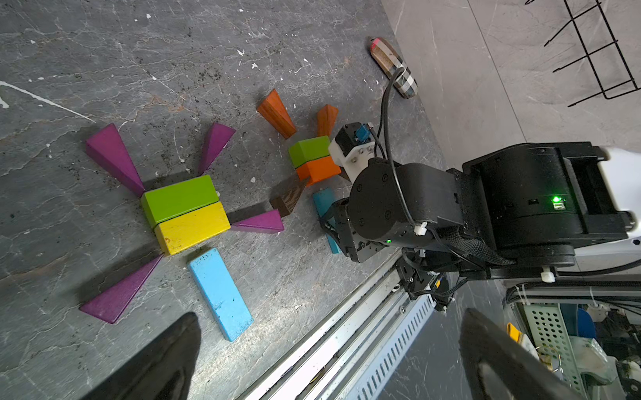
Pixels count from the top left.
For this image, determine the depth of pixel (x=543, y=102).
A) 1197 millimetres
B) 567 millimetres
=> B)
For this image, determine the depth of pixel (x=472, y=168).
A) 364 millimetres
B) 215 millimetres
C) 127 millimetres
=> B)
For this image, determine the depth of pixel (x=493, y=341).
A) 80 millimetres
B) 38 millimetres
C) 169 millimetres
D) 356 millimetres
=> A)
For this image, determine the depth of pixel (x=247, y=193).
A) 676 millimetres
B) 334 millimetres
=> B)
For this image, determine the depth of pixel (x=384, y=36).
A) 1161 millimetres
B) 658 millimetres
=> B)
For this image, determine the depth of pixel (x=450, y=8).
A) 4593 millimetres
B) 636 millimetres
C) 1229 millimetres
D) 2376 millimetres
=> B)
